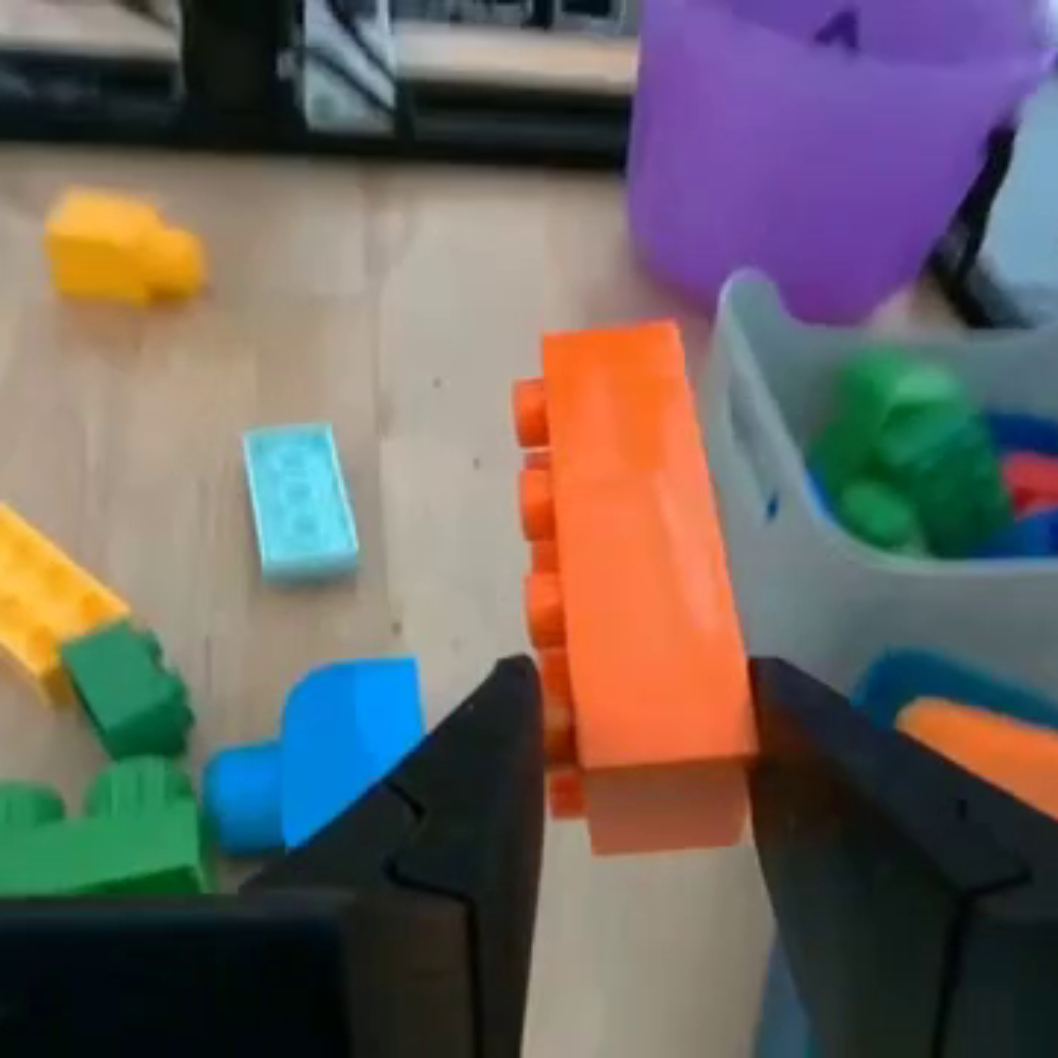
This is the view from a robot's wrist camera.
The orange brick at (636, 571) width? Give it in centimeters.
1.9 cm.
The orange brick at (636, 571) is how far from the camera? Give it in centimeters.
10.9 cm.
Give an estimate of the overall length of the orange brick at (636, 571). Give it in centimeters.
6.8 cm.
